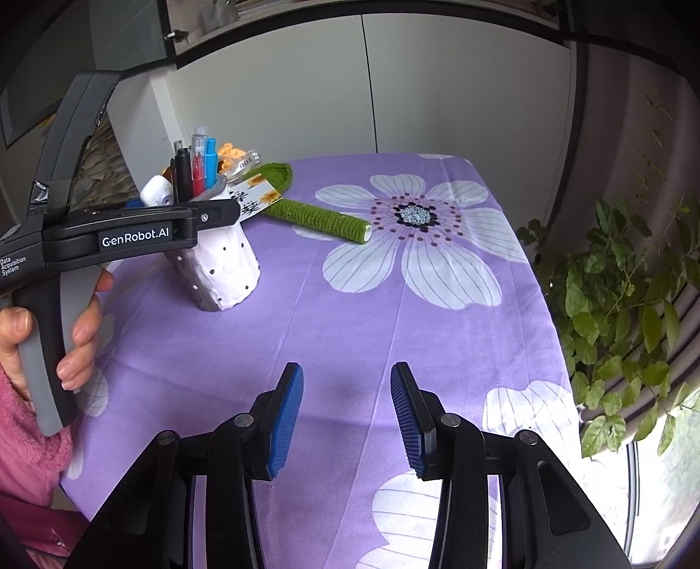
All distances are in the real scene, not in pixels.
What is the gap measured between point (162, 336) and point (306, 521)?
0.197m

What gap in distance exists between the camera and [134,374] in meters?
0.178

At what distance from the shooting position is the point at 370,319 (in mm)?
194

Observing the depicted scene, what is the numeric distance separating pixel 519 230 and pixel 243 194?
1.771 ft

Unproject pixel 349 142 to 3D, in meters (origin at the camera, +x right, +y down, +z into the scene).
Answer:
(0.004, -0.389, 0.588)

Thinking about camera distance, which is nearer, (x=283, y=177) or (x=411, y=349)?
(x=411, y=349)

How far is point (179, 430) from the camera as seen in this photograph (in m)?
0.146

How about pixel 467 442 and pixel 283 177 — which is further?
pixel 283 177

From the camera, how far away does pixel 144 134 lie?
494 millimetres

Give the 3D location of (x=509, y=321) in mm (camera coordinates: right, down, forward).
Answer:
(120, 17, 175)

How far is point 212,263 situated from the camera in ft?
0.606

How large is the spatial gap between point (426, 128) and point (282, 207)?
0.478m

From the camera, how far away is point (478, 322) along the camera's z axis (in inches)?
7.07

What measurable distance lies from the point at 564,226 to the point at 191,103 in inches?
44.65

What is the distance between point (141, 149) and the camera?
1.740 ft

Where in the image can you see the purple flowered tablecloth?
(394,333)

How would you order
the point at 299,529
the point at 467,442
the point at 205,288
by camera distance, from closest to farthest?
the point at 467,442, the point at 299,529, the point at 205,288

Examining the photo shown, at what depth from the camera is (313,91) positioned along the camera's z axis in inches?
19.23

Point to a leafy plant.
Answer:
(621, 298)
